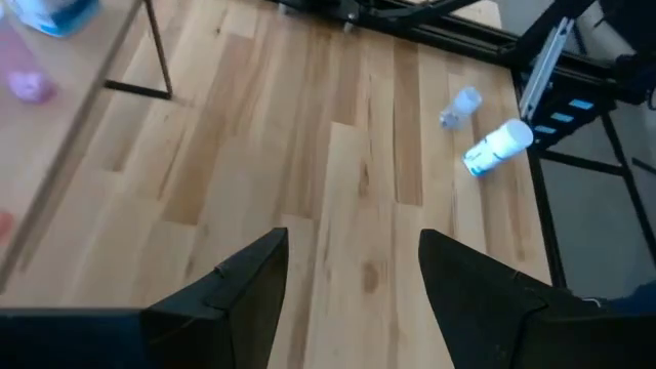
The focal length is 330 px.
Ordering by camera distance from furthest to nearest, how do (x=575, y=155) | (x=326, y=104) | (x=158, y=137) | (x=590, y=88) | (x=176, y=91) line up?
(x=575, y=155) → (x=590, y=88) → (x=326, y=104) → (x=176, y=91) → (x=158, y=137)

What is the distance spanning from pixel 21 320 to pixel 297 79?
0.461m

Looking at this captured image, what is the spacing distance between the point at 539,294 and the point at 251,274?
59 millimetres

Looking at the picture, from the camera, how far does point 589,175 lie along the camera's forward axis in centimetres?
169.0

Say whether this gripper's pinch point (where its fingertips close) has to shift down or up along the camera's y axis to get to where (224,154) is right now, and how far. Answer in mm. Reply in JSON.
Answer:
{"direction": "up", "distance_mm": 58}

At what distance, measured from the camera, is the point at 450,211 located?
43.5 cm

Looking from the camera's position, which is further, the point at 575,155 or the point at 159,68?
the point at 575,155

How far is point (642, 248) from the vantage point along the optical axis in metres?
1.574

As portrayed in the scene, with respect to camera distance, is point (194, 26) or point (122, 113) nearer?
point (122, 113)

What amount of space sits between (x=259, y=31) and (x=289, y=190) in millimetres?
255

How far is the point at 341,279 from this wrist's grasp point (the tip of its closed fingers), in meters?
0.268

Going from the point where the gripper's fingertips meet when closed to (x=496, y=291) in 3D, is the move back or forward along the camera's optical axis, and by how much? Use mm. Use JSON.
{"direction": "back", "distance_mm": 43}

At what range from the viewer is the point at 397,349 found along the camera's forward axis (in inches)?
13.76

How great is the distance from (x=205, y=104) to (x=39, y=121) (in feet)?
0.708

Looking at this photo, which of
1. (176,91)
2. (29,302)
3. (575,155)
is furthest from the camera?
(575,155)

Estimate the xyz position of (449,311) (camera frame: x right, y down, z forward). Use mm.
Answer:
(31, 32, 86)

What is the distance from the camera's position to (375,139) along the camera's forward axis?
1.488ft

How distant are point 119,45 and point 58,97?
0.212 feet

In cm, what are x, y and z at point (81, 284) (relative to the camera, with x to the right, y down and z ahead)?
(-23.0, 9.0, 30.4)

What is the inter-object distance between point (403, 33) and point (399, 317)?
43.8 centimetres

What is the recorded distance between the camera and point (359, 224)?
15.61 inches

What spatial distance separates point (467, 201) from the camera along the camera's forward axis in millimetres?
449

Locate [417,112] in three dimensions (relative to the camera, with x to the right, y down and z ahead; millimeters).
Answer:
(130, -112, 493)

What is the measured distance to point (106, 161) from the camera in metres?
0.355

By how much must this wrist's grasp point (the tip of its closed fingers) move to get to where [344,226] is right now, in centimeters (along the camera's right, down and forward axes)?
(0.7, 2.6, 28.2)

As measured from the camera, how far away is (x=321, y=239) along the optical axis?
1.240ft
